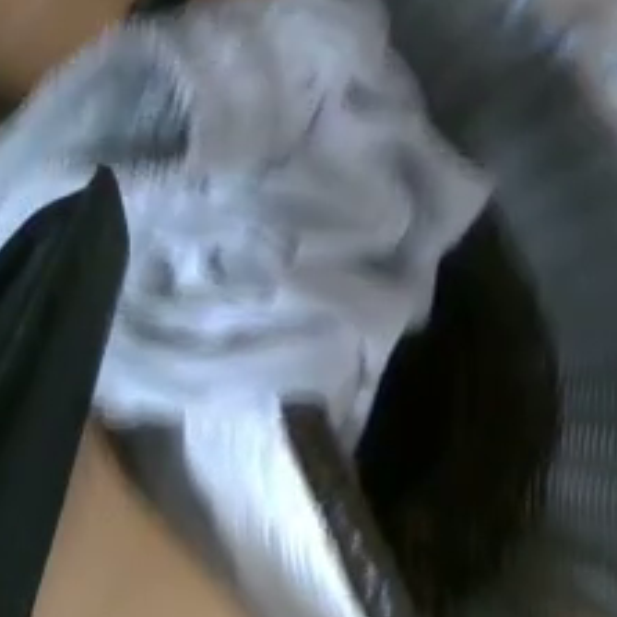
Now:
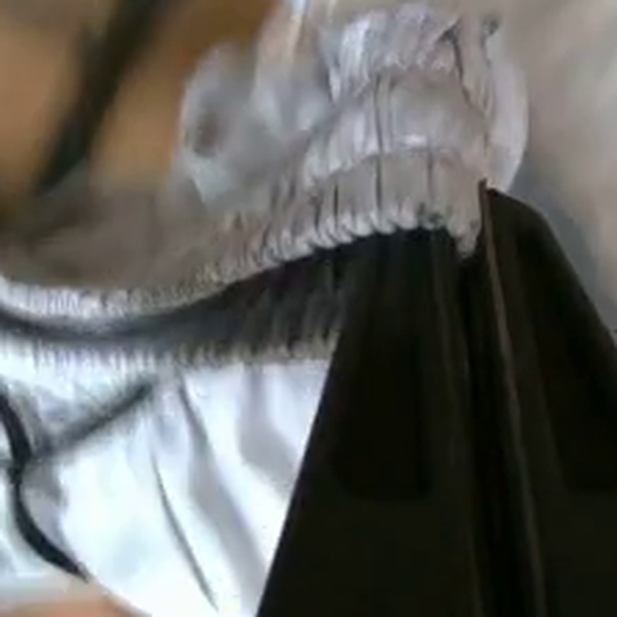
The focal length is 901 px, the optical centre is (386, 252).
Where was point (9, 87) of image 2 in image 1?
[62, 6]
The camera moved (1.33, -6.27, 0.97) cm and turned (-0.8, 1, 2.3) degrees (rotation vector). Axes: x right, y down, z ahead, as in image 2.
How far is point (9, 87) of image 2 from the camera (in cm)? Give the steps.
In image 1: (62, 6)
Lens distortion: small
With the camera's turn undone = (62, 6) rotated by (0.8, -1, -2.3) degrees = (33, 4)
Shift in y = 4 - 87 = -83 px
Pixels from centre = 4 - 252 = -248 px
Depth = (focal length × move down - pixels from centre × move ahead) / shift = (901 × (-6.27) - (-248) × 0.97) / (-83) = (-5649.27 - (-240.56)) / (-83) = -5408.71 / (-83) = 65.2 cm
